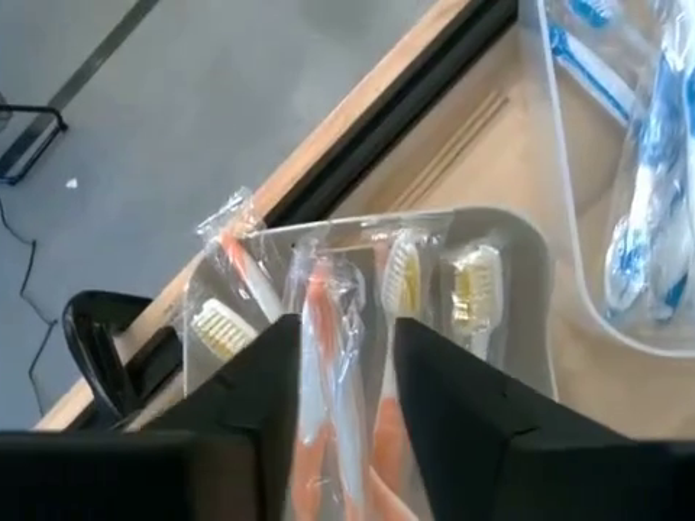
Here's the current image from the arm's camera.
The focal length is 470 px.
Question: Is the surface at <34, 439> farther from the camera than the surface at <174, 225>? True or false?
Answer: false

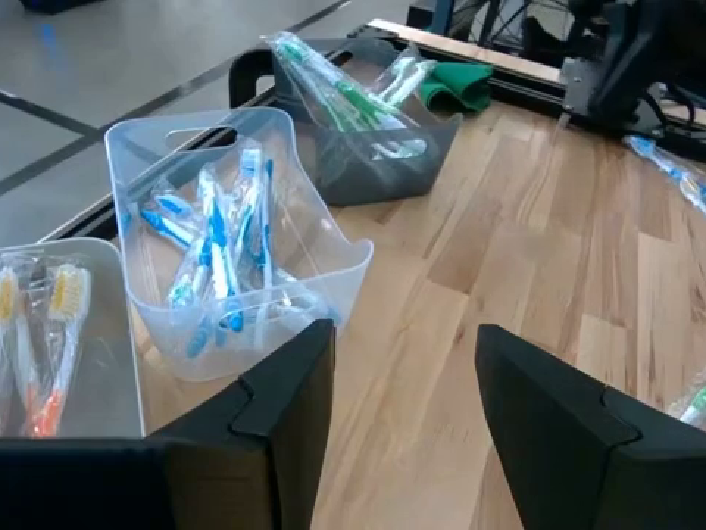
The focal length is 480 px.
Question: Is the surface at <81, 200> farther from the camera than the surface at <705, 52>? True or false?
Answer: true

